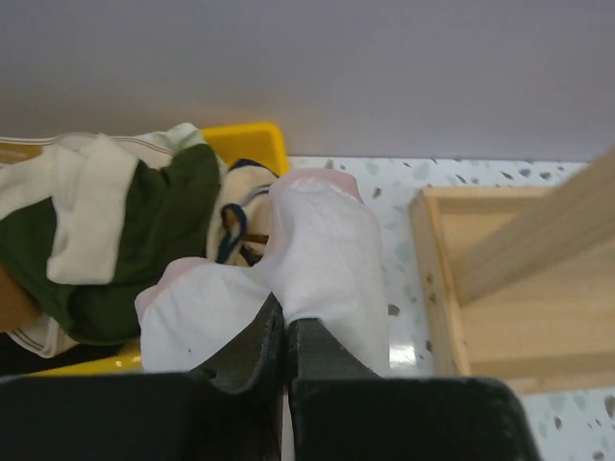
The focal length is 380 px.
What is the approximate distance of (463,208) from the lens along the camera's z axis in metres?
0.479

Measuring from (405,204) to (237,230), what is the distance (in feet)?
0.828

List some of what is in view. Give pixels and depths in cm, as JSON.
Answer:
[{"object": "pale underwear", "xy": [322, 250], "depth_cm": 13.8}]

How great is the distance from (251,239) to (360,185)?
196 mm

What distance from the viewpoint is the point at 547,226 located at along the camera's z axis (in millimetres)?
274

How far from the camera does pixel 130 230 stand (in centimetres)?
30.4

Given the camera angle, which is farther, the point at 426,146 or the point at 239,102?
the point at 426,146

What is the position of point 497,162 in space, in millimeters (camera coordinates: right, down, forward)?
(267, -103, 541)

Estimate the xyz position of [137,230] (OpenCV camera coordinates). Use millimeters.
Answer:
(-145, -2, 307)

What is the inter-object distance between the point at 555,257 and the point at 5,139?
49.0 centimetres

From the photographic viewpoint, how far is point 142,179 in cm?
32.6

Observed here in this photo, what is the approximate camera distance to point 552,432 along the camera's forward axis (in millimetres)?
415

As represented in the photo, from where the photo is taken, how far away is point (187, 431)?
34 mm

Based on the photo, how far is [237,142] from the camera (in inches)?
17.42

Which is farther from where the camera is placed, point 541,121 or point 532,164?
point 532,164

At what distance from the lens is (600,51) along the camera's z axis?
37.1 centimetres

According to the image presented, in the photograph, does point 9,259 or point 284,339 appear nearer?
point 284,339

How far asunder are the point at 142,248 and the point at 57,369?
13.7cm
